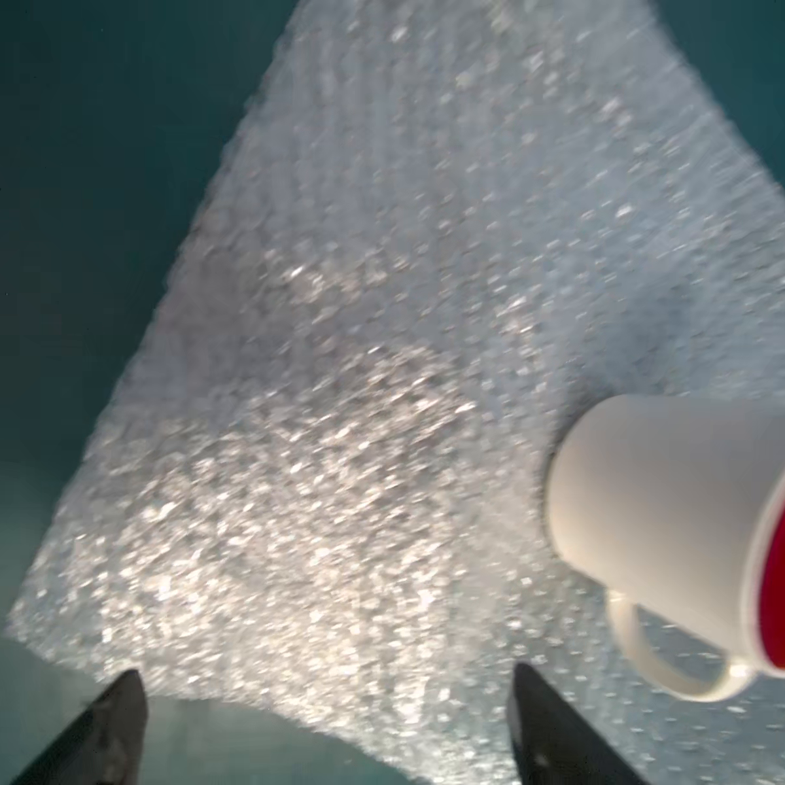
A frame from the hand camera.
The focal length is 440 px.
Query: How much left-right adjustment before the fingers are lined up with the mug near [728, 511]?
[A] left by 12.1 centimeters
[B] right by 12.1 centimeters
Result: B
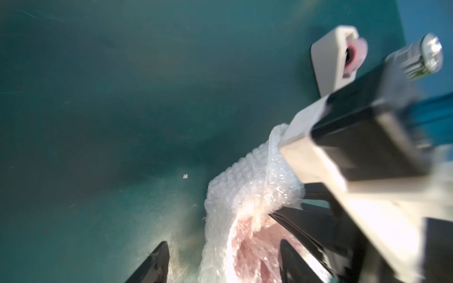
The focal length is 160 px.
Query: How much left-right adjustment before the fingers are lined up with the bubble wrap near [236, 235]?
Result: Right by 1.1 centimeters.
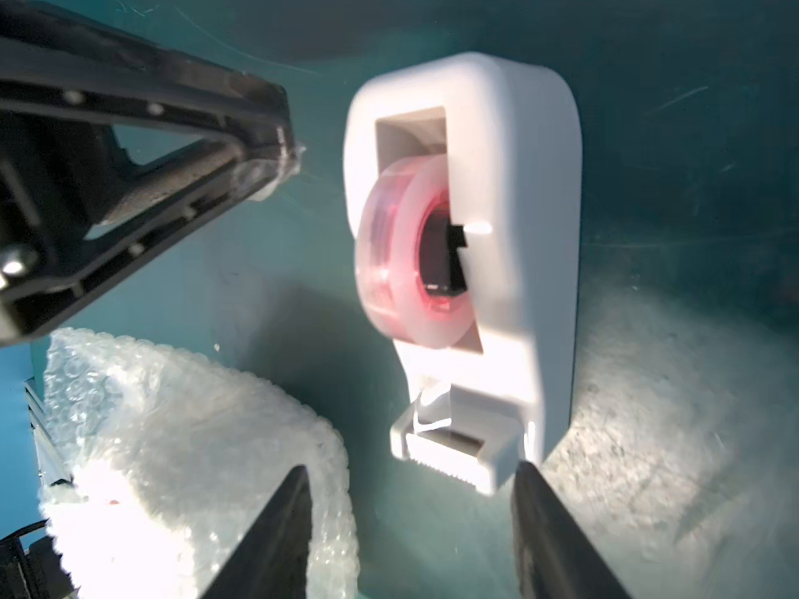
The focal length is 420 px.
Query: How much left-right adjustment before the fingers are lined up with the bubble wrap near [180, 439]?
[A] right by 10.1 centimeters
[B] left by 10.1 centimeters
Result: B
